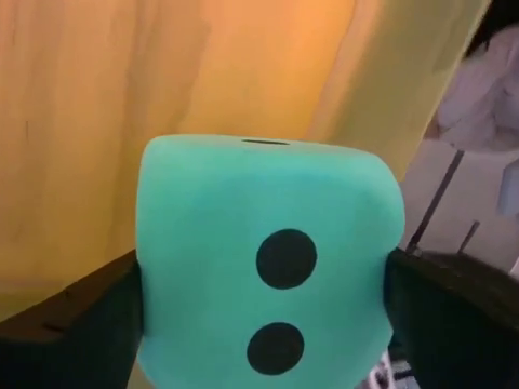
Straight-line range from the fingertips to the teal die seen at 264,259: 0.02 m.
